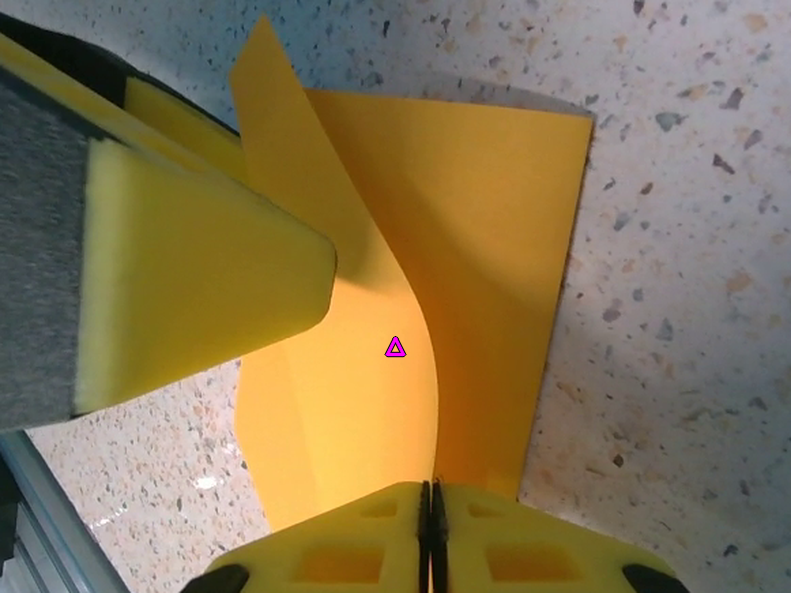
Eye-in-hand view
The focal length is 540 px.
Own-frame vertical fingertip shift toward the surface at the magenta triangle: up
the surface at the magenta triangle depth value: 5 in
